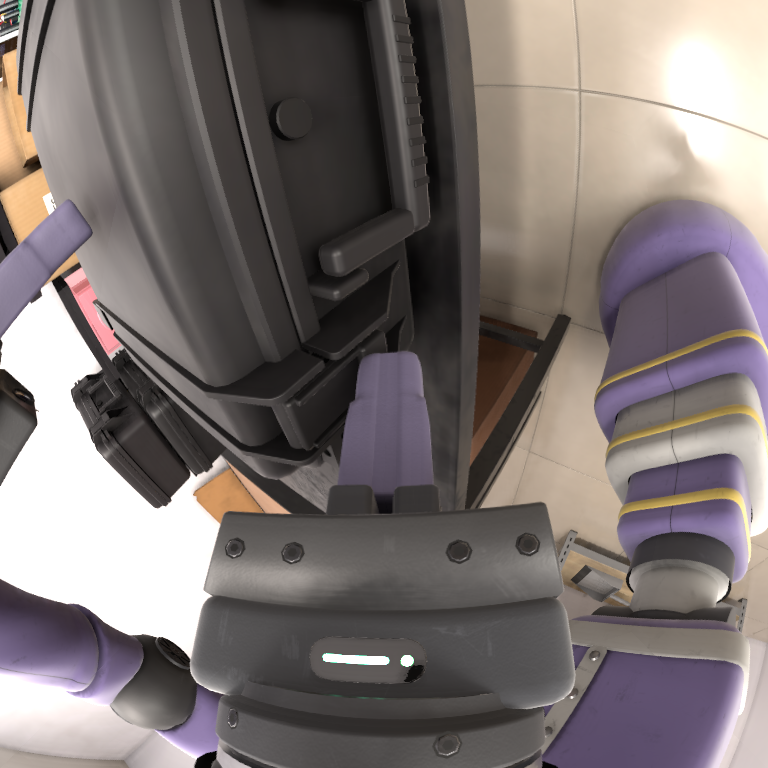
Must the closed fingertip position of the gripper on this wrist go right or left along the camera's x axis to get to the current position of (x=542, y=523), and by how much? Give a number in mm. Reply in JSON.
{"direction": "right", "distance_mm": 28}

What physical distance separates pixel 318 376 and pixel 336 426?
0.02 m

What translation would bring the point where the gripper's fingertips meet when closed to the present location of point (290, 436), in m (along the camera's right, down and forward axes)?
(-0.034, 0.023, -0.009)

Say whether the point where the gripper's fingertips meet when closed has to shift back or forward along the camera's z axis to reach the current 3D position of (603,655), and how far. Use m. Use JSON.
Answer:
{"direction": "forward", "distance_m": 0.062}

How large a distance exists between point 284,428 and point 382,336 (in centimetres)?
4.7

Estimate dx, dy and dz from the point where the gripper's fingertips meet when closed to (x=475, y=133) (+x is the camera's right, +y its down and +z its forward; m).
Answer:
(0.039, -0.108, 0.005)

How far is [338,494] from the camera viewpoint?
82 millimetres

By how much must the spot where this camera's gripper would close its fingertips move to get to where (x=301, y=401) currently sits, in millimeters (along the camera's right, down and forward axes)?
(-28, 10, -21)

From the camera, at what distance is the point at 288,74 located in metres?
0.08

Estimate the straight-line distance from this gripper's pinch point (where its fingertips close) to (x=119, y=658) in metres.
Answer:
0.26

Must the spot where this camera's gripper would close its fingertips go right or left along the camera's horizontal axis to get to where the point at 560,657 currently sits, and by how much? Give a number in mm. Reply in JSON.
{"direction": "right", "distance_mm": 26}

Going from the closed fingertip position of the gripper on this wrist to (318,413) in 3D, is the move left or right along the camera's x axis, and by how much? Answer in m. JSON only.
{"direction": "left", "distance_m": 0.025}

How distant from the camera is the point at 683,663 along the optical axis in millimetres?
137

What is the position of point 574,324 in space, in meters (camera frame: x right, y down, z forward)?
(0.522, -0.163, 0.904)

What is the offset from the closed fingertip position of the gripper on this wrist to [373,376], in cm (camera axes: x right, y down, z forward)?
(-0.6, 0.3, -1.5)

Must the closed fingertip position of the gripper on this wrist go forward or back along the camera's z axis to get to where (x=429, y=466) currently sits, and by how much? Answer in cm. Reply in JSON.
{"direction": "back", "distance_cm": 4.2}

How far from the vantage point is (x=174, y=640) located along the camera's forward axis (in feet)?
3.74

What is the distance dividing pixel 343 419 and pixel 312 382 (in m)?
0.02

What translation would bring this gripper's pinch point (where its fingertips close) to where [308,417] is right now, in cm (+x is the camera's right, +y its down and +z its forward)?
(-2.7, 1.6, -1.3)

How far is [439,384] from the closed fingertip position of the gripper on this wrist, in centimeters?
10.4
